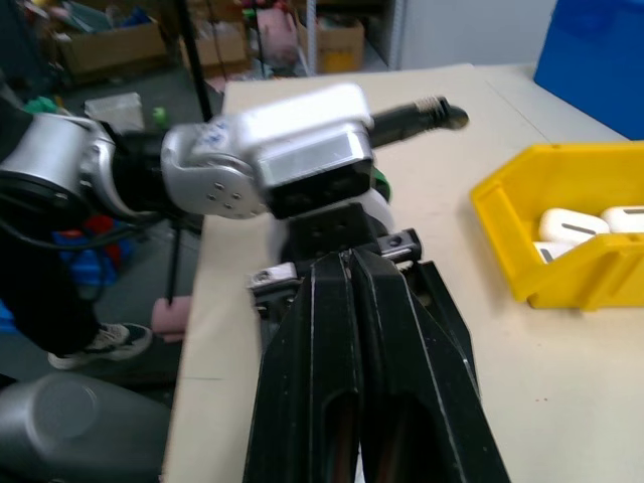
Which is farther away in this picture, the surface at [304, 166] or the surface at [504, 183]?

surface at [504, 183]

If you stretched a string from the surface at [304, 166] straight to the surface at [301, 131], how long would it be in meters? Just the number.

0.014

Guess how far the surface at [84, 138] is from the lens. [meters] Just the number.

0.270

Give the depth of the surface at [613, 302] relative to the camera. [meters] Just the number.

0.292

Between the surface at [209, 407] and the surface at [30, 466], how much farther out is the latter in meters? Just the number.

0.057

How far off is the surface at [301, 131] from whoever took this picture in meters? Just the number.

0.145

